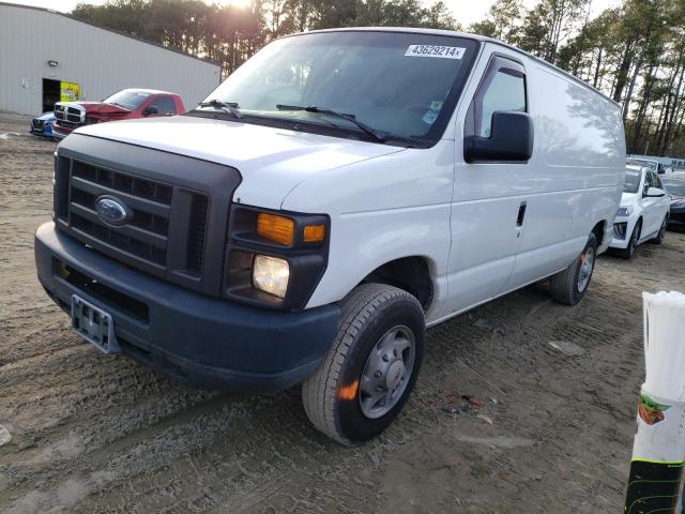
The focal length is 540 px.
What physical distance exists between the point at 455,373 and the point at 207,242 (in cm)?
239

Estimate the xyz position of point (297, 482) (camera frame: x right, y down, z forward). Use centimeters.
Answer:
(-22, 108, 260)

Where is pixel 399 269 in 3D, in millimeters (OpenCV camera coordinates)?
(338, 73, 3209)

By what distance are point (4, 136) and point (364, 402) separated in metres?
16.8

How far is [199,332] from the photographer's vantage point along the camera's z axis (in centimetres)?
224

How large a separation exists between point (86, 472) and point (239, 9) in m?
62.2

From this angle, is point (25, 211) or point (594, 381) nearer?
point (594, 381)

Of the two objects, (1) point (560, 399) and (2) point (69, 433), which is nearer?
(2) point (69, 433)

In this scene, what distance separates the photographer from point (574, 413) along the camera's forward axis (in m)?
3.62

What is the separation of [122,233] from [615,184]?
5.53m

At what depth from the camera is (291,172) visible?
90.0 inches

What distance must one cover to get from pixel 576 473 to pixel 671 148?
5820 cm

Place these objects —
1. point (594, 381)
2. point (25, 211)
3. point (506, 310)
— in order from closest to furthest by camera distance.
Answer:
point (594, 381) < point (506, 310) < point (25, 211)

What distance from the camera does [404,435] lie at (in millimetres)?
3100

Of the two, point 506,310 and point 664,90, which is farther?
point 664,90

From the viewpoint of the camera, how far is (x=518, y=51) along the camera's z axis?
3.83 metres

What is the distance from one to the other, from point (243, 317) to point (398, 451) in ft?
4.24

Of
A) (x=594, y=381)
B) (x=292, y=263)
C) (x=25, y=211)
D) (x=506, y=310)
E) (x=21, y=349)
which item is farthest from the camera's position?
(x=25, y=211)

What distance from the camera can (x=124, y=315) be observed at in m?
2.47

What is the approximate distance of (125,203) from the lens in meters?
2.54

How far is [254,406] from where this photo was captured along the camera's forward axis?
318cm

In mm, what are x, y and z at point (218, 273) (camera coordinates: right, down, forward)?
(-512, 69, 2252)

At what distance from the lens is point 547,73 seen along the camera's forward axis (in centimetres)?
429
